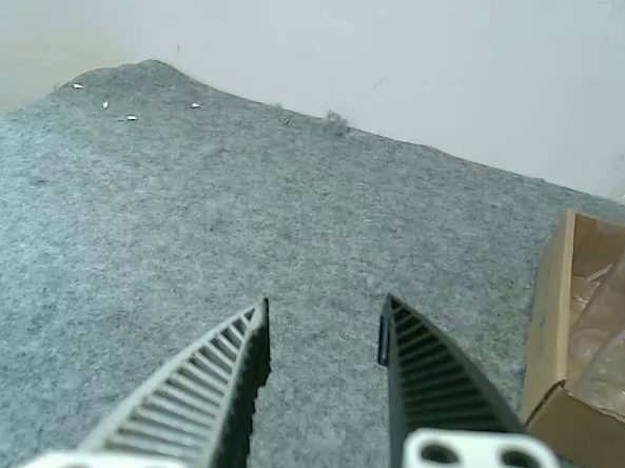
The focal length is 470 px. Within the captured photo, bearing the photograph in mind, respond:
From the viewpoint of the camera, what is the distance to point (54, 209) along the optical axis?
15.40 inches

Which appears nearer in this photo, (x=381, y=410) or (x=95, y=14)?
(x=381, y=410)

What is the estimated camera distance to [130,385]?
0.884 feet

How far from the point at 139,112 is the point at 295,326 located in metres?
0.336

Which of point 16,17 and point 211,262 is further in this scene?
point 16,17

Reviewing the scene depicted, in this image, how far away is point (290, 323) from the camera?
1.011 feet

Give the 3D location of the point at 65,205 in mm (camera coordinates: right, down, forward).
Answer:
(-203, -24, 395)

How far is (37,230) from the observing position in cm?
37.0

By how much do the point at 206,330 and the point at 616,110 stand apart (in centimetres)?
38.8

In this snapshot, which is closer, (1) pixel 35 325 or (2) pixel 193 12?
(1) pixel 35 325

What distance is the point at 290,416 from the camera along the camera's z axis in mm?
257

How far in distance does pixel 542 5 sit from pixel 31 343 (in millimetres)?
454

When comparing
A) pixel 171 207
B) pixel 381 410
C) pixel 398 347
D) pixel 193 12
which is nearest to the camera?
pixel 398 347

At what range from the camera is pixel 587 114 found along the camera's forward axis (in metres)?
0.424

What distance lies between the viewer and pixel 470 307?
33.2 cm

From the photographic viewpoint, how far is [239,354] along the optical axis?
10.6 centimetres

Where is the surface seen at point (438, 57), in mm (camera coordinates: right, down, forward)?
(121, -169, 453)

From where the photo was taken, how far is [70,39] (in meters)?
0.656

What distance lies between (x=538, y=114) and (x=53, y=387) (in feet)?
1.451

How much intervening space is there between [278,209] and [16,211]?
0.211 meters

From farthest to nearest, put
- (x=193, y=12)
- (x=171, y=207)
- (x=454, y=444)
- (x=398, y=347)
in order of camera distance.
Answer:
(x=193, y=12), (x=171, y=207), (x=398, y=347), (x=454, y=444)

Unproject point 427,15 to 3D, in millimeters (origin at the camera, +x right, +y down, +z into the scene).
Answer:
(106, -201, 437)

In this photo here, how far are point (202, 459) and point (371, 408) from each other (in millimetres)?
199
